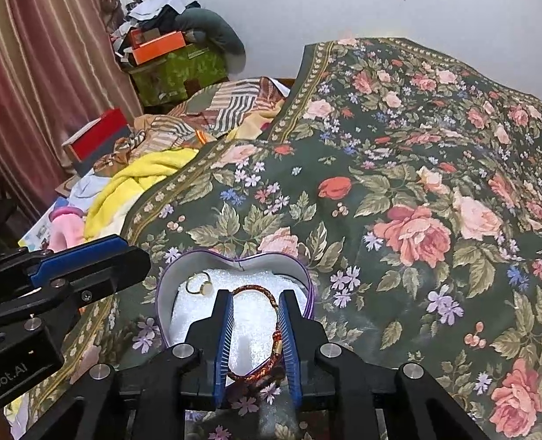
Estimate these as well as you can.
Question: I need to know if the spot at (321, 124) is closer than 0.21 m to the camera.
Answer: No

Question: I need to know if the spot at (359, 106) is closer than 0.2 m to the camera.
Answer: No

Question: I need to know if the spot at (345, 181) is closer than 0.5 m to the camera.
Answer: Yes

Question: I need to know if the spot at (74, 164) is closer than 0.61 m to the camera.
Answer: No

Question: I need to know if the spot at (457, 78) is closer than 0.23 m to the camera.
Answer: No

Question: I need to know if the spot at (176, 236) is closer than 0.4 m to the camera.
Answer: Yes

